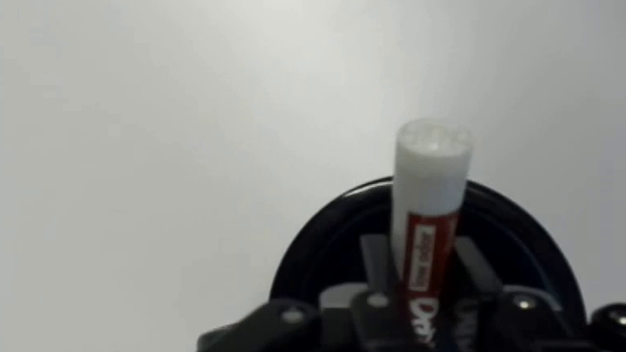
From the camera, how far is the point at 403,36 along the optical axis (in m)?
0.302

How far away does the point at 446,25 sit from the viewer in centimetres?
30.3

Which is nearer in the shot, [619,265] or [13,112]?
[619,265]

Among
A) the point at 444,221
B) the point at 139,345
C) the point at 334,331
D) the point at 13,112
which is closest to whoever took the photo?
the point at 334,331

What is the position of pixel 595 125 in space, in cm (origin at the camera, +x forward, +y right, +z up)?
(29.0, 13.6, 2.4)

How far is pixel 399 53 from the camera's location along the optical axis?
11.82 inches

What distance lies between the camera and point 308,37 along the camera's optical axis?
0.303m

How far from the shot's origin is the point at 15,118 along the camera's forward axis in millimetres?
299

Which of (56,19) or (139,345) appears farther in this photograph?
(56,19)

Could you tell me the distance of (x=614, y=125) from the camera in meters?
0.290

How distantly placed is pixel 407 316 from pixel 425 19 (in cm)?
21.4

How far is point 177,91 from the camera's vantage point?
0.300 metres

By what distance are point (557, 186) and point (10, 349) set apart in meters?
0.271

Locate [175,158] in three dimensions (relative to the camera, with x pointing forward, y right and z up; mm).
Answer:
(293, -68, 9)

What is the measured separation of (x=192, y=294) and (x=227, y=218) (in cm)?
4.0

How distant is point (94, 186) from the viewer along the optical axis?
0.954 ft

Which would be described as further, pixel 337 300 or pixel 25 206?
pixel 25 206

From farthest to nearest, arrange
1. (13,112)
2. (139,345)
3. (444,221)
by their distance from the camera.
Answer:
(13,112) → (139,345) → (444,221)

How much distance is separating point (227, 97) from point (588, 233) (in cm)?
18.4

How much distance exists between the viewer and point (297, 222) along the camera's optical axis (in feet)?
0.931

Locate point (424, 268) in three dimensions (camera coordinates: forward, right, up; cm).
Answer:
(15.6, 2.9, -2.4)

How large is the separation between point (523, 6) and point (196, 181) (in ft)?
0.606

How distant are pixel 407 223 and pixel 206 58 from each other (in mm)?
184
